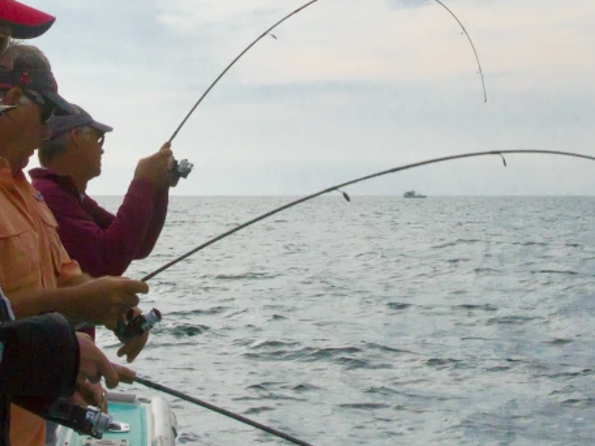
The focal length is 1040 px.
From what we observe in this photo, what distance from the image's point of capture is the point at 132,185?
3.13 metres

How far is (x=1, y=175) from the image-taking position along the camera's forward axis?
230cm

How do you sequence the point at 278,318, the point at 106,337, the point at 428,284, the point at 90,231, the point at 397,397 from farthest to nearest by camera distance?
the point at 428,284, the point at 278,318, the point at 106,337, the point at 397,397, the point at 90,231

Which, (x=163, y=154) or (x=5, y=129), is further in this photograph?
(x=163, y=154)

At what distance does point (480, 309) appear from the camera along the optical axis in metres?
15.9

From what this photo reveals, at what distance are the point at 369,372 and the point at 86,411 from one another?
8174 millimetres

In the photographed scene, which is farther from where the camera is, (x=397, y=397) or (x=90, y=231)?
(x=397, y=397)

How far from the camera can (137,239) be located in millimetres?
3072

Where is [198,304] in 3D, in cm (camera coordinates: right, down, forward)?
(-157, 130, 1651)

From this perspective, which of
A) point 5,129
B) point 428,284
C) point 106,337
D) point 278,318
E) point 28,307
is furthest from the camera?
point 428,284

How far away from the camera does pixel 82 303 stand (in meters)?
2.01

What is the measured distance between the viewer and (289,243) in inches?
1526

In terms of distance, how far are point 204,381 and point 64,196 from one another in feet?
20.5

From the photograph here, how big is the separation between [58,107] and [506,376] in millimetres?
7914

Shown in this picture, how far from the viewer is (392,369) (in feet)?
33.2

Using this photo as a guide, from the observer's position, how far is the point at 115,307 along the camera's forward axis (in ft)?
6.57

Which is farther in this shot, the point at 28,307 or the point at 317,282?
the point at 317,282

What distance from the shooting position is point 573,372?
10.2 m

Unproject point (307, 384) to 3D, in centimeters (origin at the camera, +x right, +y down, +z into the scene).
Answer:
(9, 142, 919)

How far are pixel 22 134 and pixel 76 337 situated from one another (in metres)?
0.96

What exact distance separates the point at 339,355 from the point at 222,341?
1.64 metres

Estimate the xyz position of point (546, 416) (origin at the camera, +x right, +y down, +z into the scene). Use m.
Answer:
(1.90, 1.49, 8.04)

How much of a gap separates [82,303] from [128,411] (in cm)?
213
